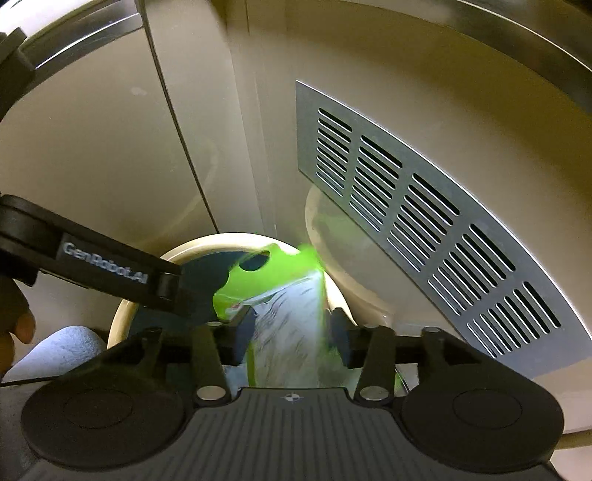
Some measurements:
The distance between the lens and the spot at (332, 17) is 10.1 centimetres.
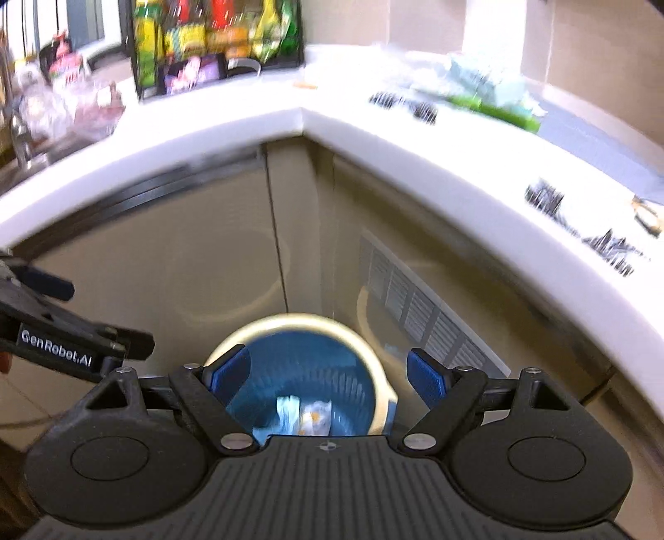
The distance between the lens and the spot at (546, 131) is 28.0 centimetres.
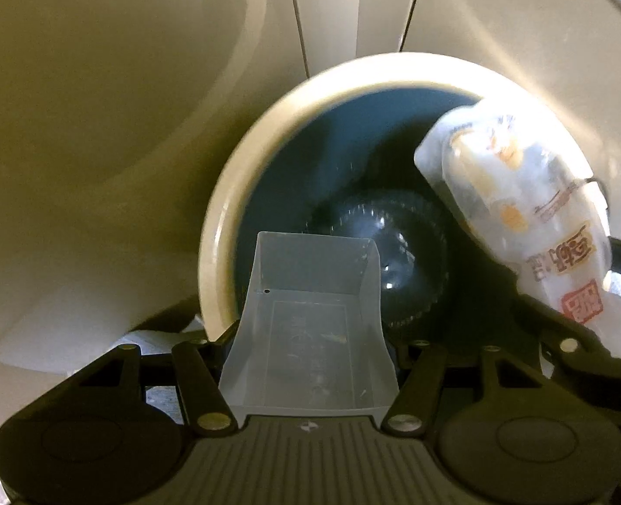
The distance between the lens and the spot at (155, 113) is 13.9 centimetres.
